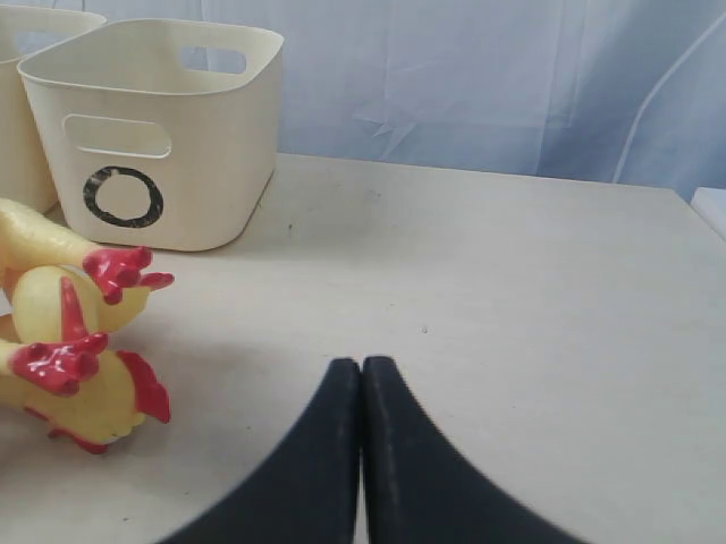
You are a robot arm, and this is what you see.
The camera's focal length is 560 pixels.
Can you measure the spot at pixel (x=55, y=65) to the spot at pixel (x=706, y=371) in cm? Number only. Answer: 56.7
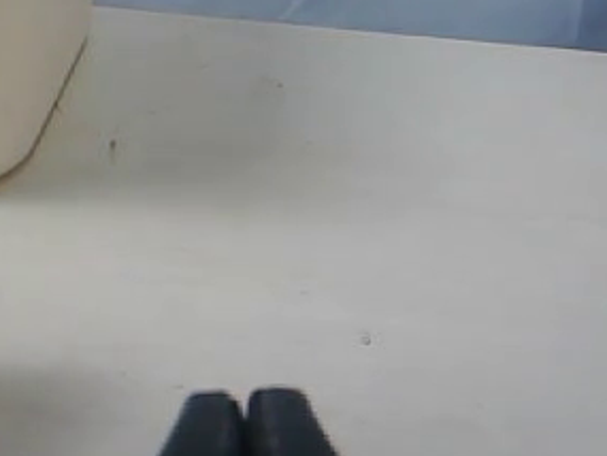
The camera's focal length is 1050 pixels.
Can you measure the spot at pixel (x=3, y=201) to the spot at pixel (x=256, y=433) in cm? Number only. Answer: 40.7
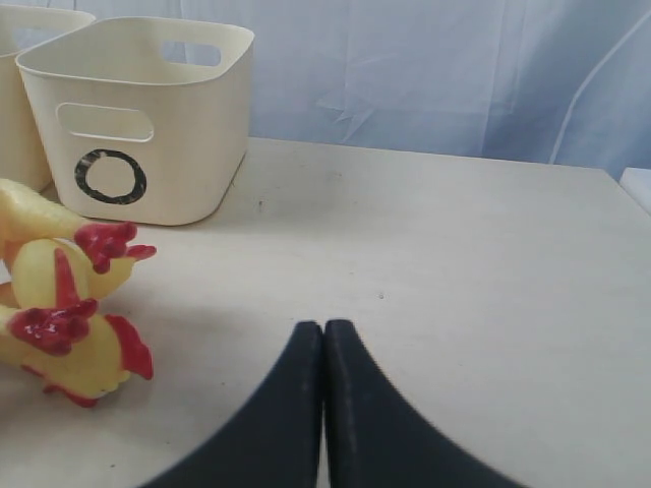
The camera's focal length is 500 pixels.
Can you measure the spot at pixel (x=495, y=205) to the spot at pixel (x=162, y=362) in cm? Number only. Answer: 39.9
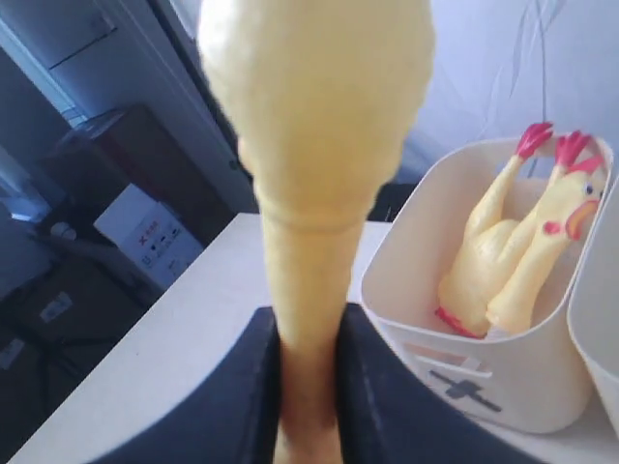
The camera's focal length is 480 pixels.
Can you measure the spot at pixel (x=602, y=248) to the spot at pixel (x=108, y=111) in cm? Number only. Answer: 234.2
